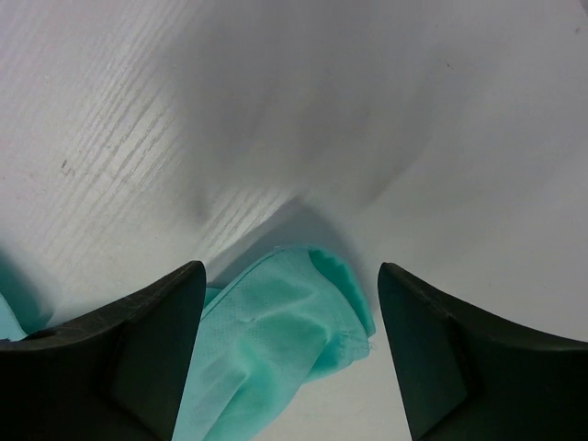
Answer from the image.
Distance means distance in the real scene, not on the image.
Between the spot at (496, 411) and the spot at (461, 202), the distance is 127 mm.
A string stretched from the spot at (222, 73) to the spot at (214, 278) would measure 96 mm.
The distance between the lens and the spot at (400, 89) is 142 mm.
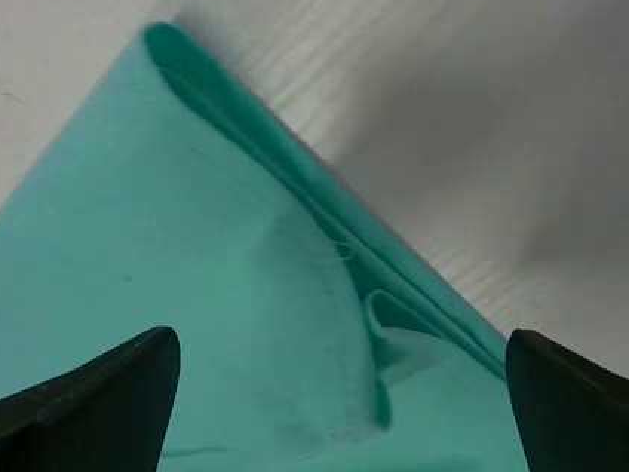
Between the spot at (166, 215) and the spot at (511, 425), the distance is 127 mm.
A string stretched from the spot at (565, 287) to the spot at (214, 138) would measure 109 mm.
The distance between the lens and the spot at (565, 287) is 162 mm.
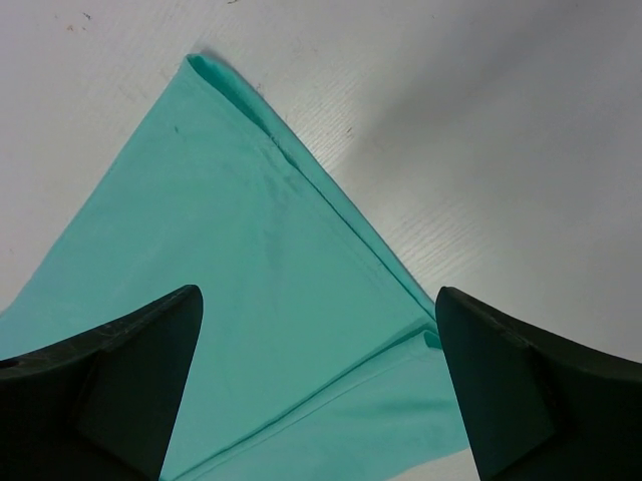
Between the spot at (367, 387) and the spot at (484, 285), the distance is 123 mm.
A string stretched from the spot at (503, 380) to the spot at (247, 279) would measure 231 mm.
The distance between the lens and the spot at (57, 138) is 296 mm.
